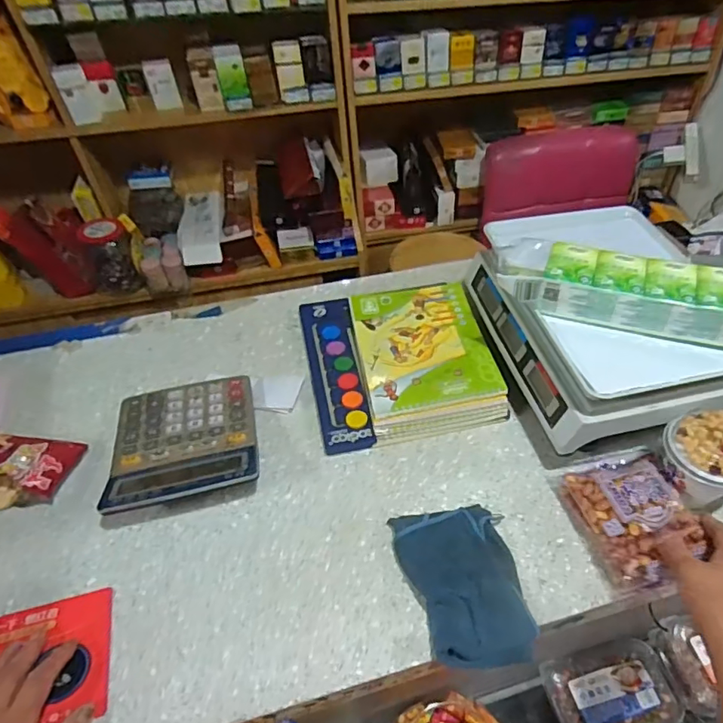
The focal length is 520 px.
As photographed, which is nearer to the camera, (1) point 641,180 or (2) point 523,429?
(2) point 523,429

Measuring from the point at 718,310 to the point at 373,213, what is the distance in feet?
3.98

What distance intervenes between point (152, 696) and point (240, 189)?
139.6 cm

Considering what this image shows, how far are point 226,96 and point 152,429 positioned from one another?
3.166 feet

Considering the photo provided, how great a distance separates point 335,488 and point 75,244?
3.753 ft

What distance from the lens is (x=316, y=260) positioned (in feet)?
5.09

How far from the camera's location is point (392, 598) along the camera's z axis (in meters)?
0.48

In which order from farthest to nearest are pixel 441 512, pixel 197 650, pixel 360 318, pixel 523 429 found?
pixel 360 318
pixel 523 429
pixel 441 512
pixel 197 650

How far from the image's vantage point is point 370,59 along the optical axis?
1.36m

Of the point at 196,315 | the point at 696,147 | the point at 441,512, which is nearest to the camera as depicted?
the point at 441,512

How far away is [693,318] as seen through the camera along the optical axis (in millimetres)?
521

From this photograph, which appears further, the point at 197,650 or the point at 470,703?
the point at 470,703

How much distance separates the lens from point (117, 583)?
1.743 feet

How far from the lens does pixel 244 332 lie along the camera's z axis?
808mm

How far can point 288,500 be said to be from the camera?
584mm

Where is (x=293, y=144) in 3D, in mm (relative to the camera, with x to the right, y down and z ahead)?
(-164, -546, 1500)

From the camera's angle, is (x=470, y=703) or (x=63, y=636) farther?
(x=470, y=703)

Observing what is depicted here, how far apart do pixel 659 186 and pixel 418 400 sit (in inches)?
59.15

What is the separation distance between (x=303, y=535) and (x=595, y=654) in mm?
446

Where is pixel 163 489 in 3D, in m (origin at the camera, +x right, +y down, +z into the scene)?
(-0.201, 0.138, 0.552)

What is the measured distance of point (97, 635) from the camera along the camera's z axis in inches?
19.37

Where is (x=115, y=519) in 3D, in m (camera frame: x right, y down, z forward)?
(-0.262, 0.177, 0.580)

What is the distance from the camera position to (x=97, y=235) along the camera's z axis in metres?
1.40
